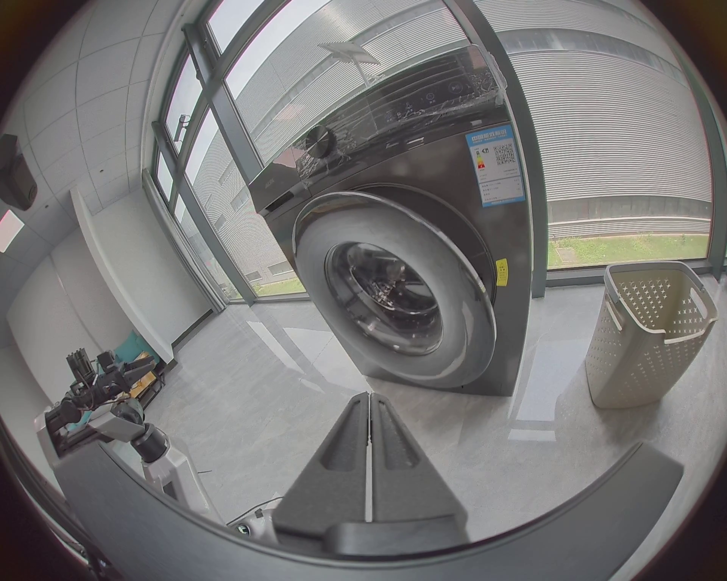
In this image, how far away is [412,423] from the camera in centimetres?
57.2

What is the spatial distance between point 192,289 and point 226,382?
9.026 feet

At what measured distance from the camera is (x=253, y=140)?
107.3 cm

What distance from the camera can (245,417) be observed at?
2.777 ft

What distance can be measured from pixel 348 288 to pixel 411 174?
334 mm

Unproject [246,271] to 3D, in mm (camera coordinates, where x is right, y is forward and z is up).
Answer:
(-1433, 2177, 235)

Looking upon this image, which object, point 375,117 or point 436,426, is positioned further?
point 436,426

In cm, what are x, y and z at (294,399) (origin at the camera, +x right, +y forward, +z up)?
(-33.8, 85.1, -53.2)

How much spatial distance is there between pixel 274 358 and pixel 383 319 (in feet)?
3.31

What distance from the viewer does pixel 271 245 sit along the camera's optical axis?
65.59 inches

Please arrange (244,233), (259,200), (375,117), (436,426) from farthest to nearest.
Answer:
1. (244,233)
2. (436,426)
3. (259,200)
4. (375,117)

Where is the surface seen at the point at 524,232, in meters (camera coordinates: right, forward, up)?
(0.248, 0.246, 0.090)

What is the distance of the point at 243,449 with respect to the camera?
2.198 ft

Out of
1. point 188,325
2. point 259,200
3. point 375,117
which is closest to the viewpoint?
point 375,117

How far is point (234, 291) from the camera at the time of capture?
2.79m

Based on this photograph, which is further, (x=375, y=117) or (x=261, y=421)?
(x=261, y=421)

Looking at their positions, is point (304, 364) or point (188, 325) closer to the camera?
point (304, 364)

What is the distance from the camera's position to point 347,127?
26.5cm

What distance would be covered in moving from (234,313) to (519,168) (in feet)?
10.42

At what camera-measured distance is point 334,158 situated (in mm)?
302

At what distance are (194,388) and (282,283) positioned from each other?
1.32 metres

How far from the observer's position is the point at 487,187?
236 mm

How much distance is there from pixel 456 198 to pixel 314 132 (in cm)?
27.2
